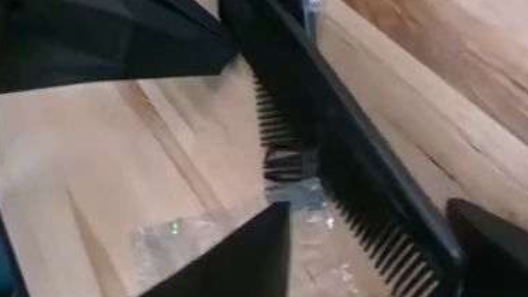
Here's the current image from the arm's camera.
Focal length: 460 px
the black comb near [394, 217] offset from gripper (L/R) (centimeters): right by 0.3
